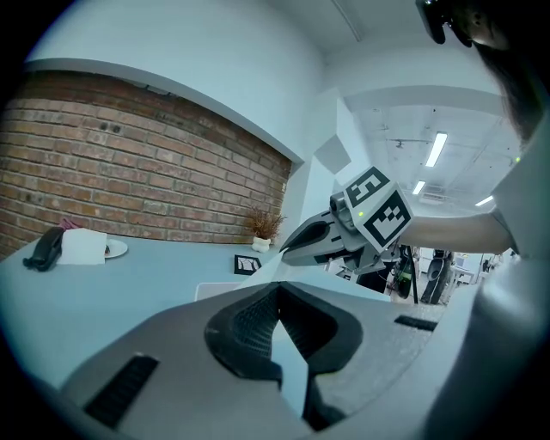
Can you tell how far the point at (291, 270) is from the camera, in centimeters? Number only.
21.6
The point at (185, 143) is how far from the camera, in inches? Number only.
19.4
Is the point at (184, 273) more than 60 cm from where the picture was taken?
no
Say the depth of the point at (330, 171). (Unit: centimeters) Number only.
107.9
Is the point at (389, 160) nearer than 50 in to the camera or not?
no
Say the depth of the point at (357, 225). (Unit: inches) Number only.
4.8
